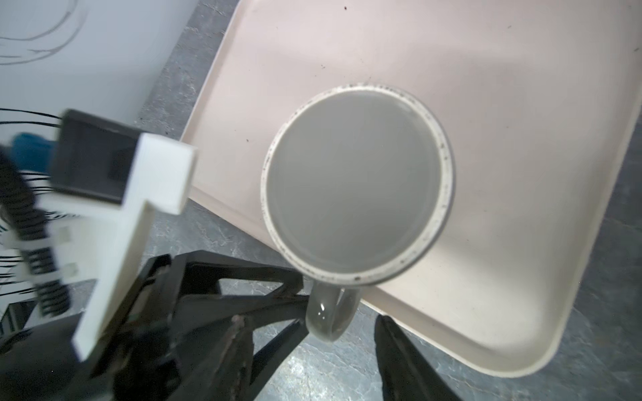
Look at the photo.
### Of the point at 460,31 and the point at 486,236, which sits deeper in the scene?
The point at 460,31 is further away.

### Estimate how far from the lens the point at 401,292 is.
Roughly 17.2 cm from the viewpoint.

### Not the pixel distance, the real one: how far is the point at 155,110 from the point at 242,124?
roughly 18.6 cm

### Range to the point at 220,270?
14.8 cm from the camera.

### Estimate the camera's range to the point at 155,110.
Looks like 35.0 cm.

